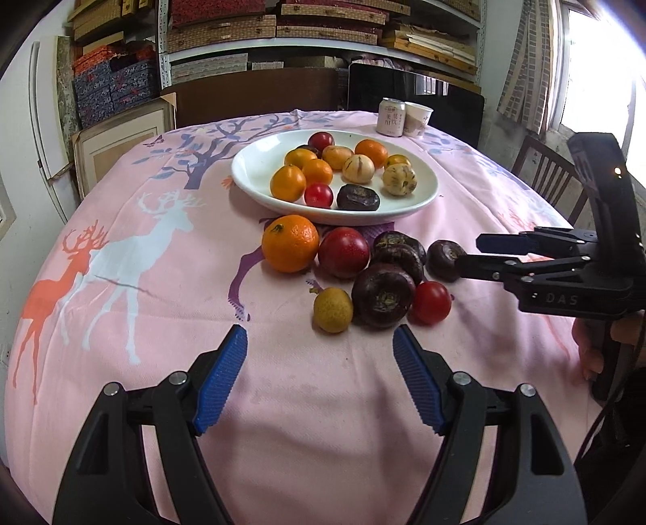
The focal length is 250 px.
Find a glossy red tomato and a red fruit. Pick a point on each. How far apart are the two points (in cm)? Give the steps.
Glossy red tomato: at (319, 196), depth ≈ 23.1 cm
Red fruit: at (344, 252), depth ≈ 17.7 cm
Offset across the image ≈ 6.0 cm
Depth offset = 23.1 − 17.7 = 5.4 cm
Distance = √(offset across the image² + depth offset²) = √(6.0² + 5.4²) = 8.1 cm
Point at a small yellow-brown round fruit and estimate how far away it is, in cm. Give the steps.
Pixel: (333, 303)
Edges: (333, 287), (333, 333)
Size in the image = 333 − 287 = 46 px
Actual size ≈ 2.9 cm
Depth = focal length × actual size ÷ size in the image = 250 × 2.9 ÷ 46 = 15.8 cm
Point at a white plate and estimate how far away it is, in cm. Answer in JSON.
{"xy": [254, 164], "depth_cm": 30.1}
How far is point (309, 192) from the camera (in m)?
0.232
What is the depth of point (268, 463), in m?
0.096
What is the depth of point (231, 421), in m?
0.111
